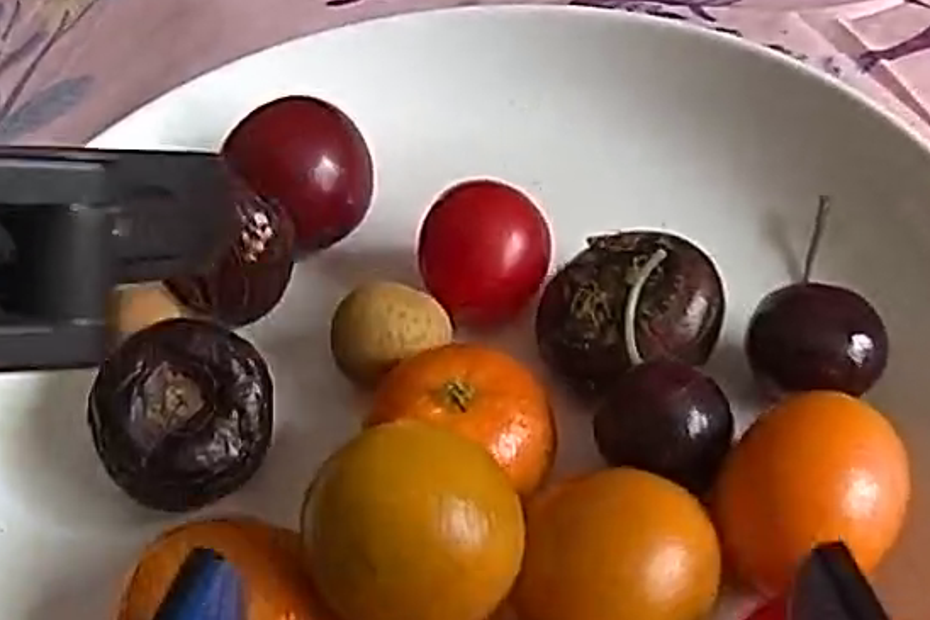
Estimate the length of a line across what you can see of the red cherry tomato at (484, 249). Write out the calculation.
Physical span ~ 3.1 cm
Opposite edges: (436, 298), (532, 202)
Span in pixels = sqrt((532 - 436)**2 + (298 - 202)**2) = 136 px
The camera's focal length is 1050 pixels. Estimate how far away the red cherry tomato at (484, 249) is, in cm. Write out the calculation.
Distance from the camera = focal length * physical span / span in pixels = 1050 * 3.1 / 136 = 23.9 cm
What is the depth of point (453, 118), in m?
0.29
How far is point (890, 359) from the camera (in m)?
0.22
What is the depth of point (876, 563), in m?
0.18
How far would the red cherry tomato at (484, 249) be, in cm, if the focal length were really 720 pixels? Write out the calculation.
Distance from the camera = focal length * physical span / span in pixels = 720 * 3.1 / 136 = 16.4 cm
